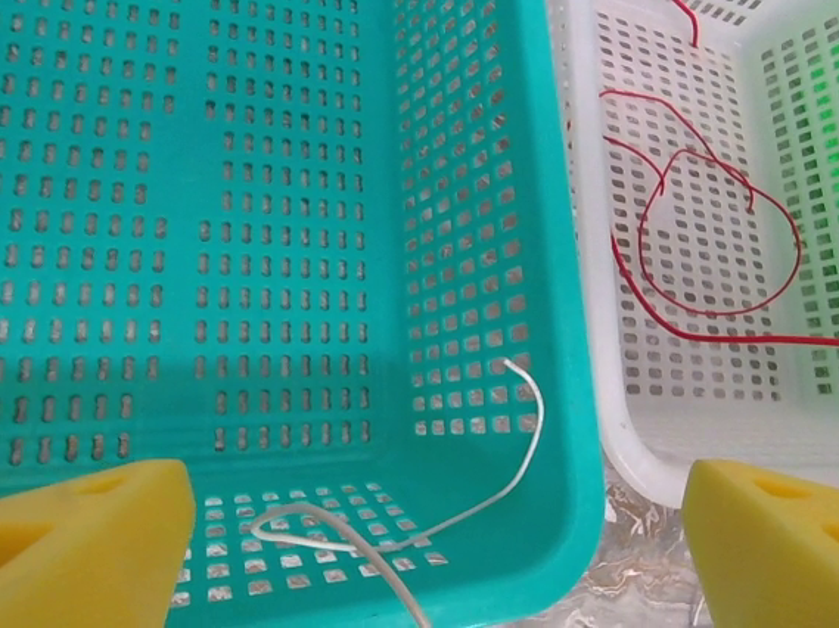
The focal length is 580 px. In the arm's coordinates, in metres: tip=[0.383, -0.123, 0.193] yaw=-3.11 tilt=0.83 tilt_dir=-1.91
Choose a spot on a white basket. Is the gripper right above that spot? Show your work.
White basket: pixel (786, 83)
Where the gripper would land: (289, 475)
Offset right in the picture ≈ 0.315 m
Offset up in the picture ≈ 0.255 m
Picture right, in the arm's axes = (cos(yaw), sin(yaw)) = (cos(-3.11), sin(-3.11)) = (-1.000, -0.032)
Picture up, in the arm's axes = (-sin(yaw), cos(yaw)) = (0.032, -1.000)
Move = offset right × picture right + offset up × picture up = 0.315 × (-1.000, -0.032) + 0.255 × (0.032, -1.000) = (-0.307, -0.265) m
Goal = tip + move = (0.383, -0.123) + (-0.307, -0.265) = (0.076, -0.388) m
Distance to move = √((-0.307)² + (-0.265)²) = 0.406 m
Lined up (within 0.02 m)? 0.406 ≥ 0.02, so no
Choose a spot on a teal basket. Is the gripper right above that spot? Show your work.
Teal basket: pixel (263, 215)
Where the gripper would land: (289, 475)
Offset right in the picture ≈ -0.020 m
Offset up in the picture ≈ 0.115 m
Picture right, in the arm's axes = (cos(yaw), sin(yaw)) = (cos(-3.11), sin(-3.11)) = (-1.000, -0.032)
Picture up, in the arm's axes = (-sin(yaw), cos(yaw)) = (0.032, -1.000)
Move = offset right × picture right + offset up × picture up = -0.020 × (-1.000, -0.032) + 0.115 × (0.032, -1.000) = (0.024, -0.114) m
Goal = tip + move = (0.383, -0.123) + (0.024, -0.114) = (0.407, -0.237) m
Distance to move = √(0.024² + (-0.114)²) = 0.116 m
Lined up (within 0.02 m)? 0.116 ≥ 0.02, so no
